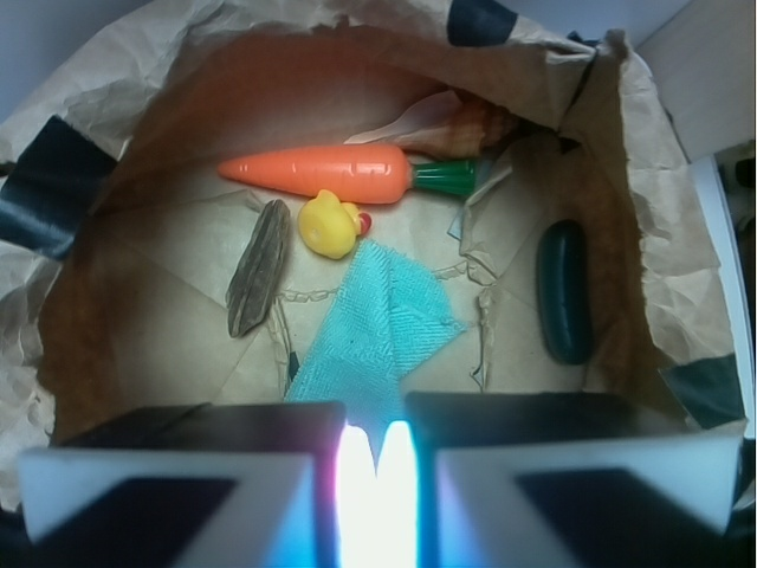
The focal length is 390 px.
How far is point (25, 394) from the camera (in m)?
0.10
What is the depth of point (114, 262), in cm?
19.3
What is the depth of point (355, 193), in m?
0.19
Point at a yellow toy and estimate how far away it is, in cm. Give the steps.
Position in the image: (329, 224)
Edges: (303, 206), (354, 242)
Apparent span = √((354 - 303)² + (242 - 206)²) = 62 px
Real span ≈ 3.0 cm
Depth = focal length × real span / apparent span = 390 × 3.0 / 62 = 18.9 cm
